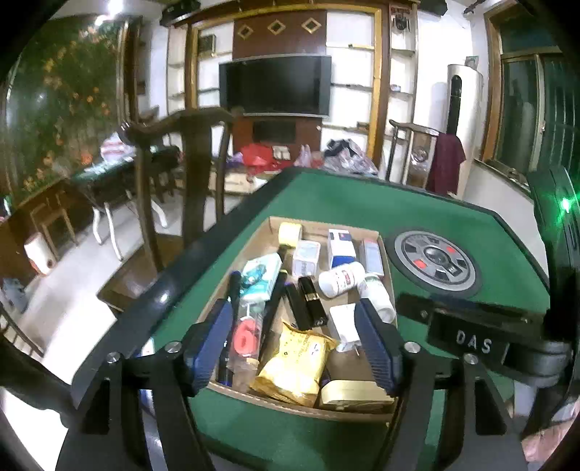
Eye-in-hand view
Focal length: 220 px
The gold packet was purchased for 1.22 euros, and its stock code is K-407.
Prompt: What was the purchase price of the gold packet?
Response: The purchase price of the gold packet was 1.22 euros.

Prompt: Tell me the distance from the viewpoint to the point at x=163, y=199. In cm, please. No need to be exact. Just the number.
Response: 226

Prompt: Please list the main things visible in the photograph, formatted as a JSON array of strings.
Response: ["robot gripper", "box of assorted items", "gold packet", "white bottles", "green table", "round dark disc", "wooden chairs", "television screen", "dark red cloth", "shelves", "windows"]

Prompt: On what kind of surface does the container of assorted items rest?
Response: The container rests on a table with a green top and a dark edge.

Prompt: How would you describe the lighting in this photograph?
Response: The scene is brightly lit, with strong light falling on the floor at the left.

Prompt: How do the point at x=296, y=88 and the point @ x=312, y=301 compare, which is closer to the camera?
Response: point @ x=312, y=301

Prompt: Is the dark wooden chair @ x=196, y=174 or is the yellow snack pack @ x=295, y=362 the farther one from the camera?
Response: dark wooden chair

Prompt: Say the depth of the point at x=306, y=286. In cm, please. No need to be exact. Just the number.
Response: 28

